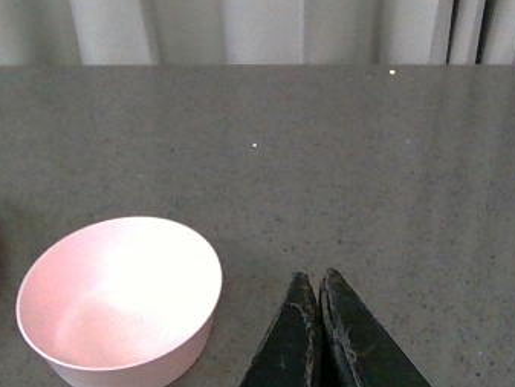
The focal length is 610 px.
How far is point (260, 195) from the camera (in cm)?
51.1
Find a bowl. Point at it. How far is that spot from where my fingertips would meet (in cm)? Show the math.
Where the fingertips would meet: at (315, 288), depth ≈ 10.0 cm
Bowl: at (116, 305), depth ≈ 40.3 cm
Forward = object depth - fingertip depth = 40.3 - 10.0 = 30.3 cm
Right of the fingertips ≈ -10.8 cm
Down from the fingertips ≈ 8.0 cm
Total distance = sqrt(forward^2 + right^2 + down^2) = sqrt(30.3^2 + (-10.8)^2 + 8.0^2) = 33.1 cm
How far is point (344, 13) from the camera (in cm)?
69.5
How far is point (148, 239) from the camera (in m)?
0.418
